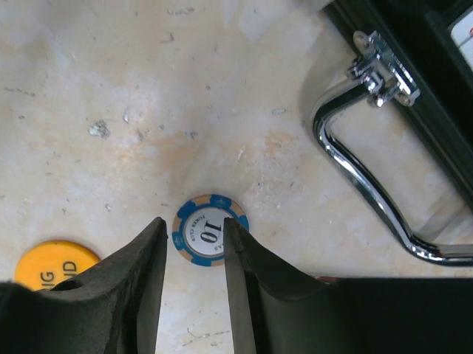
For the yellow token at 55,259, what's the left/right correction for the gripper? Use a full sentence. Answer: The off-center distance of the yellow token at 55,259 from the gripper centerline is 74 mm to the left.
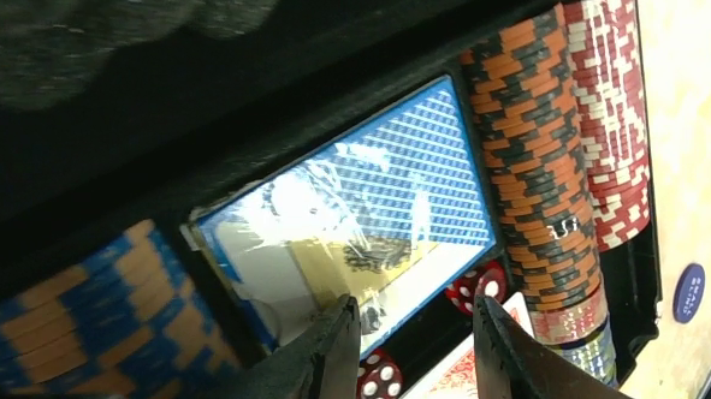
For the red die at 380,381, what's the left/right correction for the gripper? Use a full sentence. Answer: The off-center distance of the red die at 380,381 from the gripper centerline is 12 mm to the left.
